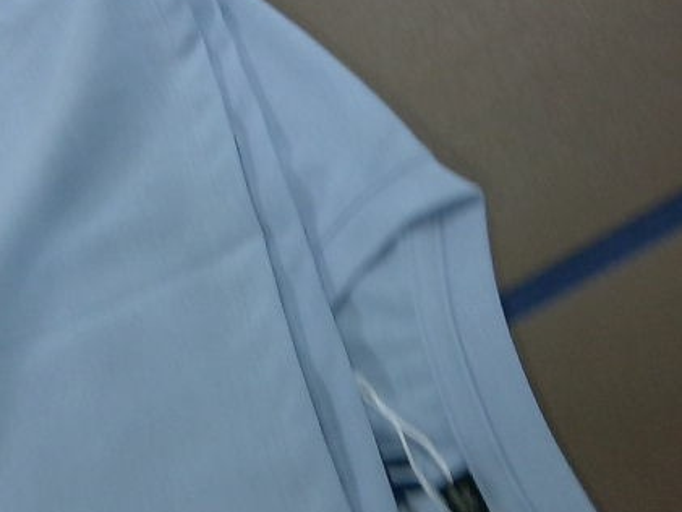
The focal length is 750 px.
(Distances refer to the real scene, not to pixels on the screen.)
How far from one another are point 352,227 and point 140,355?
0.273 feet

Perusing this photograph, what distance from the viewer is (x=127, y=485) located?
0.24 meters

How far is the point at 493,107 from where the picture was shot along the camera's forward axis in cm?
23.4

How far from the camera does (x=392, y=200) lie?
23.1 cm

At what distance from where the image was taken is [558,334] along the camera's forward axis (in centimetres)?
21.7

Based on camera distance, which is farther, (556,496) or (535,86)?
(535,86)

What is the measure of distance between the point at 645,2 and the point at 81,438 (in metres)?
0.23

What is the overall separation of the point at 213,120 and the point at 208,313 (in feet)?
0.22

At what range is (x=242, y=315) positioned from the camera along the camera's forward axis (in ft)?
0.79

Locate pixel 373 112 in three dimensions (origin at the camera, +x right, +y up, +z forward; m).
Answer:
(0.010, 0.046, 0.241)

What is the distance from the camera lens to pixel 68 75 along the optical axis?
279 mm

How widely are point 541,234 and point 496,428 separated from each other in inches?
2.26

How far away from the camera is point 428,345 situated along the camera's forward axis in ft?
0.73

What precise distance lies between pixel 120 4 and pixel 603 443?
0.22 meters

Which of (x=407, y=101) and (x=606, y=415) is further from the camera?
(x=407, y=101)

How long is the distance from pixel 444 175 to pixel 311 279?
5.2 centimetres

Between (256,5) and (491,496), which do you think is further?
(256,5)

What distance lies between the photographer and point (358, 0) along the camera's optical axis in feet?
0.83

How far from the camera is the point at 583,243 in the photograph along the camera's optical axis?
22.0 centimetres

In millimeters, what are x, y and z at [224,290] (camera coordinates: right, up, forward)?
(-38, -11, 244)

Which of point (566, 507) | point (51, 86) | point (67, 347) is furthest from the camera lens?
point (51, 86)

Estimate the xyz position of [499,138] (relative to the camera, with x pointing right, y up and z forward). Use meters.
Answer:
(0.049, 0.036, 0.232)

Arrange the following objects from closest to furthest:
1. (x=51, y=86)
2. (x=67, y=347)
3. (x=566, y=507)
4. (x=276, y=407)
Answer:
1. (x=566, y=507)
2. (x=276, y=407)
3. (x=67, y=347)
4. (x=51, y=86)
